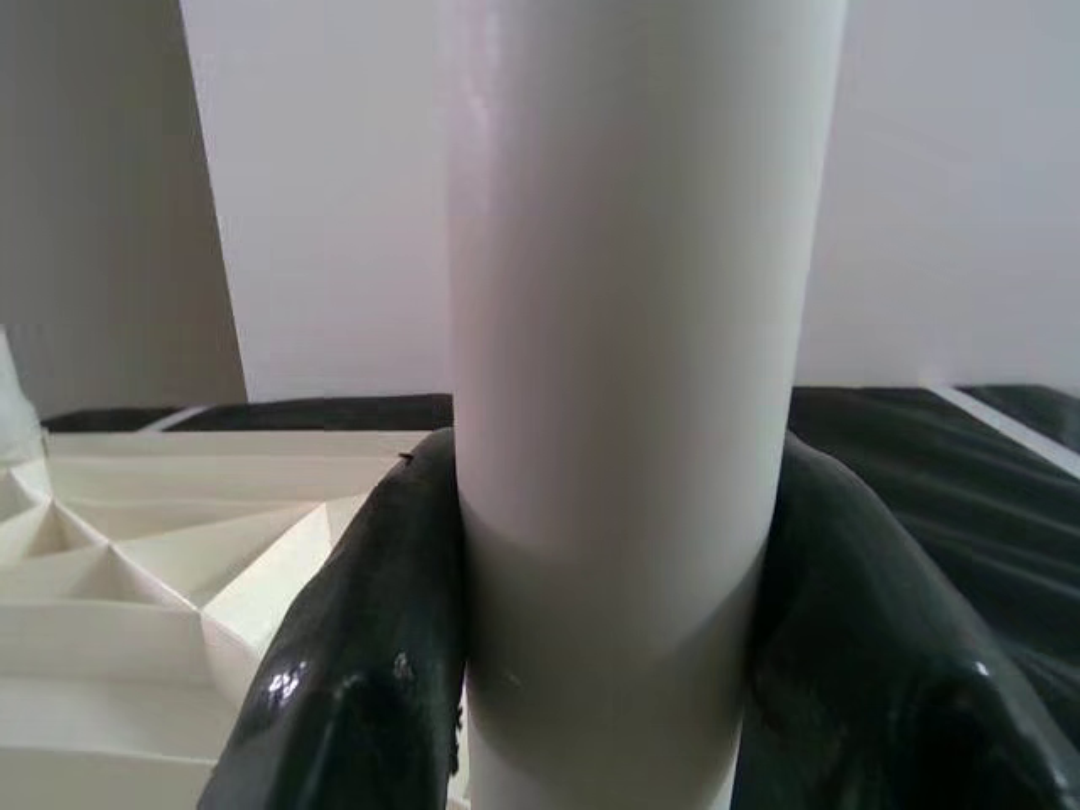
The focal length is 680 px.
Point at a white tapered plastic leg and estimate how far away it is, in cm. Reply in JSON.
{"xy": [638, 139], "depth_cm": 5.5}
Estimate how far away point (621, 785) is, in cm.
7.3
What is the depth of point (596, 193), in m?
0.056
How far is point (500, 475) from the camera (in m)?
0.065
